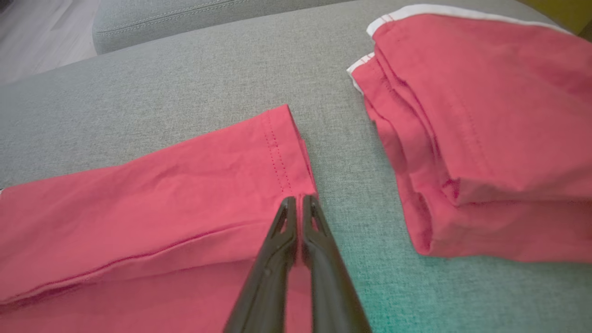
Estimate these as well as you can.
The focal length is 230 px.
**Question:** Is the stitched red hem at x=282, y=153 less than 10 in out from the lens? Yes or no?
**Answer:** yes

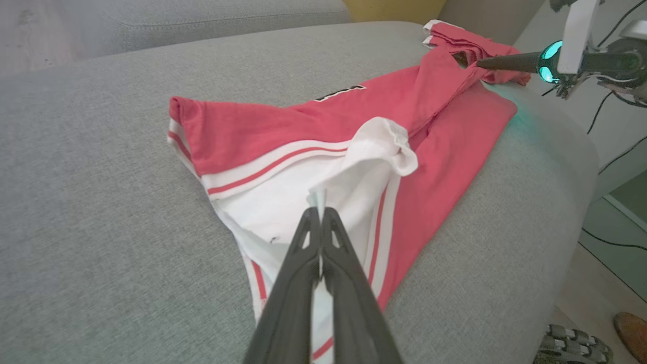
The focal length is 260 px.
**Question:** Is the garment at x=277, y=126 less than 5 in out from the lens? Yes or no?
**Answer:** no

